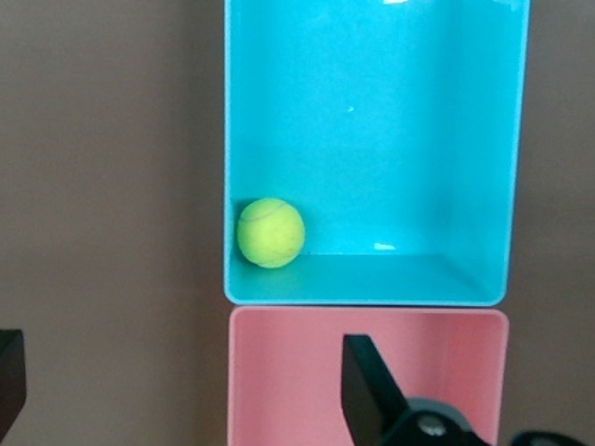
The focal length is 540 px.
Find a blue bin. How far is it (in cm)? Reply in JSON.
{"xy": [377, 28], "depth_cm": 53.2}
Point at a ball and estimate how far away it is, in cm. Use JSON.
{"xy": [270, 224], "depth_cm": 50.6}
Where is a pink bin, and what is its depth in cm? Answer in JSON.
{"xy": [445, 355], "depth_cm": 57.9}
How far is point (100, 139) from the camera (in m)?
0.554
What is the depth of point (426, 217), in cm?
55.8
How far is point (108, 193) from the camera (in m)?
0.562
